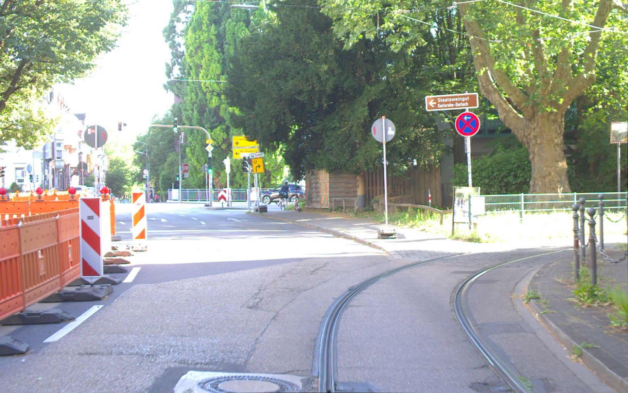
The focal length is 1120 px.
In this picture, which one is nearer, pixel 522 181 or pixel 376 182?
pixel 522 181

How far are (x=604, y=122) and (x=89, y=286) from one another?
27419mm

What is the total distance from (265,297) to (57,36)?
34.3m

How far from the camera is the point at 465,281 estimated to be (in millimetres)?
17311

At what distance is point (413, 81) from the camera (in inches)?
1793

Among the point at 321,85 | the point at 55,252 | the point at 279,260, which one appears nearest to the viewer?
the point at 55,252

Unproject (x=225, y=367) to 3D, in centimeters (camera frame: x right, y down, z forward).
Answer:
(-72, 144, 926)

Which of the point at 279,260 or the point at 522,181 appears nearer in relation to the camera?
the point at 279,260

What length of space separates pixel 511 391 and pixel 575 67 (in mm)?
31742

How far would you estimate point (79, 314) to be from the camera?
13.2m

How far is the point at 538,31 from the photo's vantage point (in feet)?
120

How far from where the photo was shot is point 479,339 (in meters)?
11.3

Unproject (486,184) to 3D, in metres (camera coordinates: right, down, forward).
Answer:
(6.38, -0.28, 41.03)

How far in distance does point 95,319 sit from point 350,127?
32.7 m

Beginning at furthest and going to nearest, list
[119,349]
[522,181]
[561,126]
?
[522,181], [561,126], [119,349]

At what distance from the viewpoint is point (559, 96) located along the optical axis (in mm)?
35987

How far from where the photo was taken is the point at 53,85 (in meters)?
59.2

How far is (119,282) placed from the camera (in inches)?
634

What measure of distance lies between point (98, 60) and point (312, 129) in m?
12.4

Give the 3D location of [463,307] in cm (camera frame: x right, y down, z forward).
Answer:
(190, 142, 1407)

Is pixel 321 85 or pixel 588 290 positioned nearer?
pixel 588 290

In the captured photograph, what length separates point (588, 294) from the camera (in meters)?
13.2

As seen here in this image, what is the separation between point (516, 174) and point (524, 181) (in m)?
0.42
